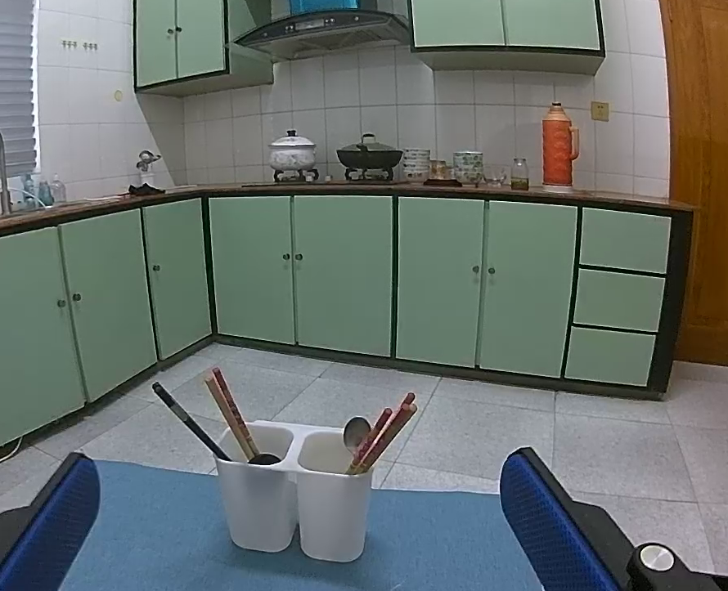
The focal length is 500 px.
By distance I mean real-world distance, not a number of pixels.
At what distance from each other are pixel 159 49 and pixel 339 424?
6.901 ft

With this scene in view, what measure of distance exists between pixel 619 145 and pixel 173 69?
225.7 cm

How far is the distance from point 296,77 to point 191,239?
1.091 meters

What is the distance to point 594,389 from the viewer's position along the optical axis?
6.245 ft

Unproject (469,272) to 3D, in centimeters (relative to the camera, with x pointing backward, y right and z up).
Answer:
(-197.6, 42.3, 9.2)

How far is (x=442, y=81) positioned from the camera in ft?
7.648

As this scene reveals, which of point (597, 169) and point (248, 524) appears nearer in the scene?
point (248, 524)

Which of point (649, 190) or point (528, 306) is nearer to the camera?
point (528, 306)

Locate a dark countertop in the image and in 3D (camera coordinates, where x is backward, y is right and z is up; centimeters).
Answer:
(461, 193), at (-190.4, 38.4, 39.5)

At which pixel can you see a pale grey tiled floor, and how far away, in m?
(668,455), 1.448 m

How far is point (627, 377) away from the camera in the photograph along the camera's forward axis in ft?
6.030

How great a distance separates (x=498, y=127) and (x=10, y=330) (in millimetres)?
2248

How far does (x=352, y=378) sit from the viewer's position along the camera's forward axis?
6.948 ft

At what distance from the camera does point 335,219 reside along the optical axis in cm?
211.5

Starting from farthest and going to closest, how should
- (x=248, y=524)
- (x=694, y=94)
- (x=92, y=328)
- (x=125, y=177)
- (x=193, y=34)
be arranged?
(x=125, y=177), (x=193, y=34), (x=694, y=94), (x=92, y=328), (x=248, y=524)

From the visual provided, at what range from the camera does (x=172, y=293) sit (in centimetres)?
214.1

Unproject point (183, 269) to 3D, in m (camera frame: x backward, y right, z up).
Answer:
(-2.215, -0.829, 0.125)

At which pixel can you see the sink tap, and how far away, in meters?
[4, 192], 1.611 meters

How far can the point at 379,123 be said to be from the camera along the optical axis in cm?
249.1

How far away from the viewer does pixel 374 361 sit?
2.236 m
